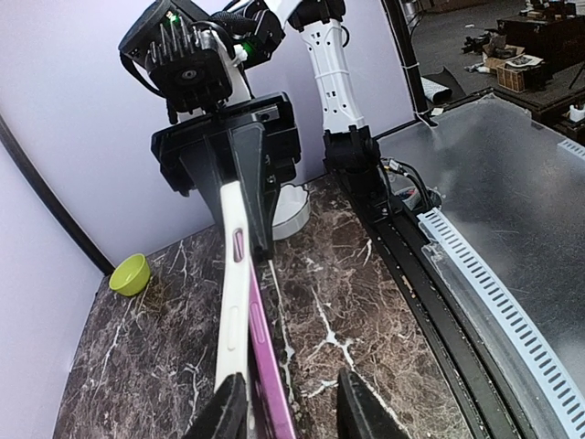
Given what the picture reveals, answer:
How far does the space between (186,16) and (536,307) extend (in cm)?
44.2

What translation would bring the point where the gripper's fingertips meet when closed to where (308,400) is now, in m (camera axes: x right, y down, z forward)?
(0.026, 0.165, 0.248)

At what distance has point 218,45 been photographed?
129mm

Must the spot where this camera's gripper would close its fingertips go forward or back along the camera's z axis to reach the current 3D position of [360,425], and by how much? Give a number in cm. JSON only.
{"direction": "back", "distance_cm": 2.9}

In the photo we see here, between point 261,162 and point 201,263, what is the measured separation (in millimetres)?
520

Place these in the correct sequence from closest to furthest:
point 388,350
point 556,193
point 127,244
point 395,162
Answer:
point 388,350 → point 556,193 → point 395,162 → point 127,244

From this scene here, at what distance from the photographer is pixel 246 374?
0.308ft

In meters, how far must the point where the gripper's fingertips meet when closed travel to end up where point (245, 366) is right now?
0.02

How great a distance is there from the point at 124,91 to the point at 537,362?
0.89 metres

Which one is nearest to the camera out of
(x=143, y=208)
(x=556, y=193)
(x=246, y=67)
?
(x=246, y=67)

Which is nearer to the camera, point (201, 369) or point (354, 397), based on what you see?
point (354, 397)

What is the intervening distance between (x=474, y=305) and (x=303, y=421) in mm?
254

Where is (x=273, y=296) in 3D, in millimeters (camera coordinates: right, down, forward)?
(-18, 124, 501)

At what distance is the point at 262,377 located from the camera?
0.10 meters

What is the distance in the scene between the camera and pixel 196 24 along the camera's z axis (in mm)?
123

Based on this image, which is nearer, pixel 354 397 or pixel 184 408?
pixel 354 397

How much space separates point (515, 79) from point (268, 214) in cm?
302.1

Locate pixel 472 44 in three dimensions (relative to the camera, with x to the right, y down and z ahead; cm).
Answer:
(238.8, -224.6, 307.6)

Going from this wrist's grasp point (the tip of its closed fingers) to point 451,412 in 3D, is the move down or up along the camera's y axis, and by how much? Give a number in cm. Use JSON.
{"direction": "down", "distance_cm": 14.9}

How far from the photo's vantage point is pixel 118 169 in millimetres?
729

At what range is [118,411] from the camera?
0.42 m

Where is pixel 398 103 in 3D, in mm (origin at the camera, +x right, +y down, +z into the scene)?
(292, -299, 733)

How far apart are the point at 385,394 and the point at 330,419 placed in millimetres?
69

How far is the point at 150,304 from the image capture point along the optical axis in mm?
619

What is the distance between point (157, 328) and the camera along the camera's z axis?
0.55 meters

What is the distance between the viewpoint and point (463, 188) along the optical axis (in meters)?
0.50
